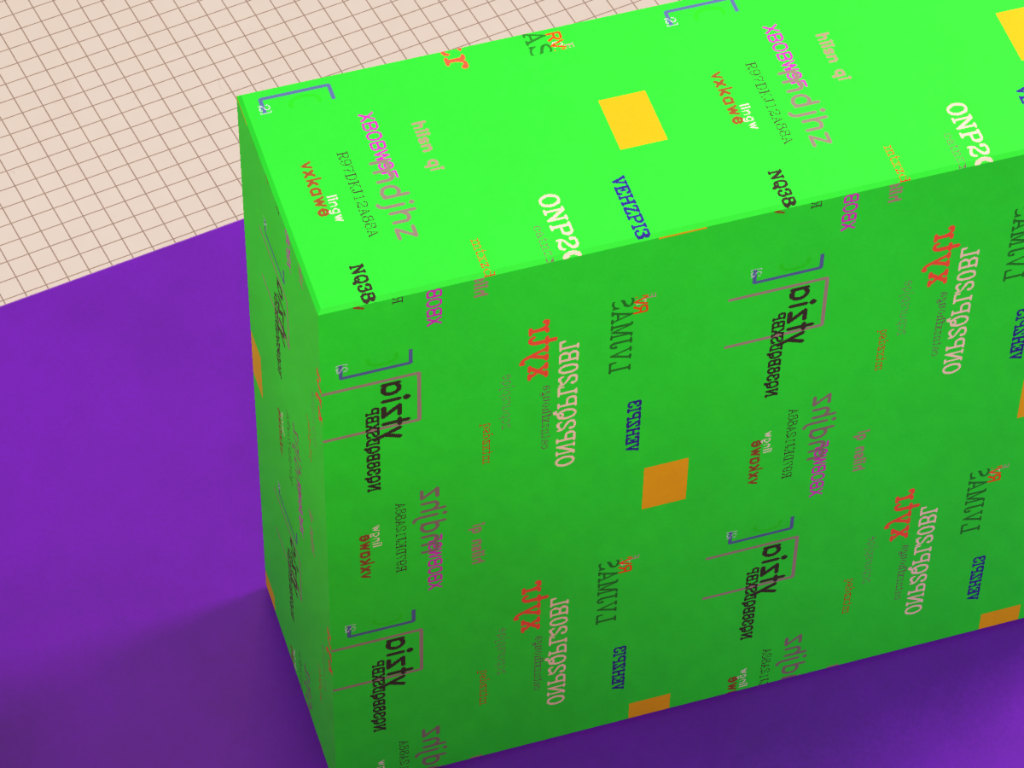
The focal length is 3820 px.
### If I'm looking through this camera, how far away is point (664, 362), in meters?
0.776 m.

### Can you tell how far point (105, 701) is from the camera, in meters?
0.874 m.

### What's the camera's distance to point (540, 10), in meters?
1.920 m.

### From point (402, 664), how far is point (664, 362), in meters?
0.100 m.

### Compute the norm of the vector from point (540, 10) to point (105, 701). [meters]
1.083 m.

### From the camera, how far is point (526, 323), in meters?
0.753 m.

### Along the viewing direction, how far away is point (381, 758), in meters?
0.853 m.

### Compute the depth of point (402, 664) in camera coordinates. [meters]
0.828 m.

